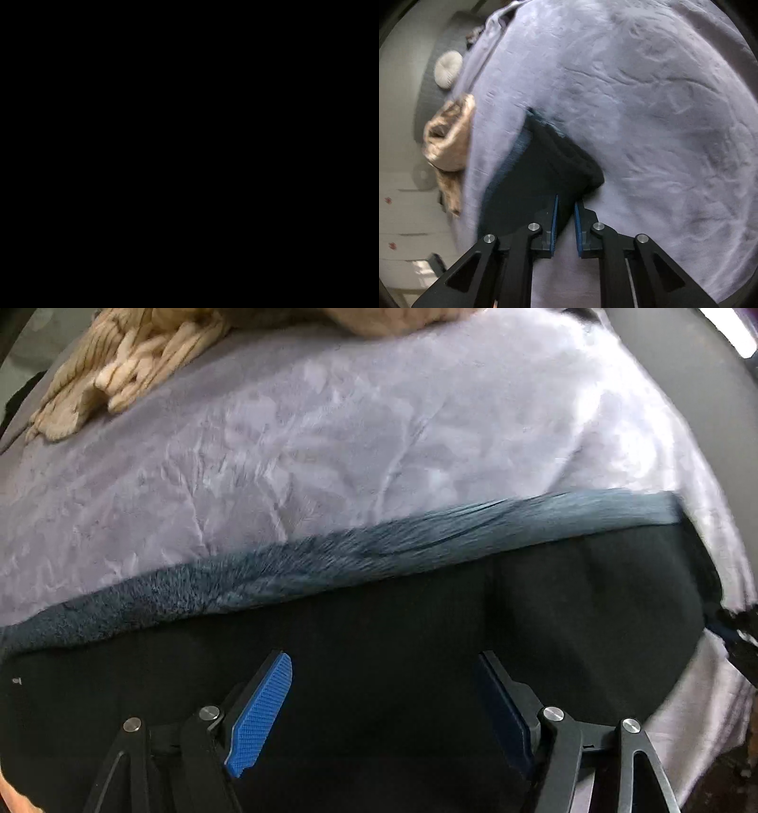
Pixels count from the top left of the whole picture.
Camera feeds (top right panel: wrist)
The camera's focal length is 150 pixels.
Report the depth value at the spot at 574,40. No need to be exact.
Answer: about 15 cm
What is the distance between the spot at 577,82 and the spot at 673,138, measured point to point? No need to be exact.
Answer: about 11 cm
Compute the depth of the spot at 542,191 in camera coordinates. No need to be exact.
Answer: about 16 cm
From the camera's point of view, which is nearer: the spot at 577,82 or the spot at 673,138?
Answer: the spot at 673,138
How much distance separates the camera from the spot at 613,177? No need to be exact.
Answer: about 12 cm
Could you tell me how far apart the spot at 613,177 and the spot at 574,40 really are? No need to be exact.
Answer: about 18 cm
